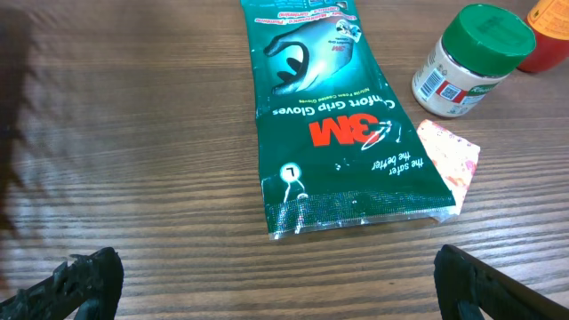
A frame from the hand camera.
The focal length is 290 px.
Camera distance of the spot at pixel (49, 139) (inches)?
9.4 in
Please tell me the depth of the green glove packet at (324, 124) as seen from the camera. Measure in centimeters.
24.2 cm
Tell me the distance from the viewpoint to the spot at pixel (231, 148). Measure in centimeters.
25.2 cm
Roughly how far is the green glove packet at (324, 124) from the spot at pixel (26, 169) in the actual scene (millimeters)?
240 mm
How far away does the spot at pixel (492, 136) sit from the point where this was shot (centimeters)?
29.1 cm
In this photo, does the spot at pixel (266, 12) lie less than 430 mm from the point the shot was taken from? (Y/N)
Y
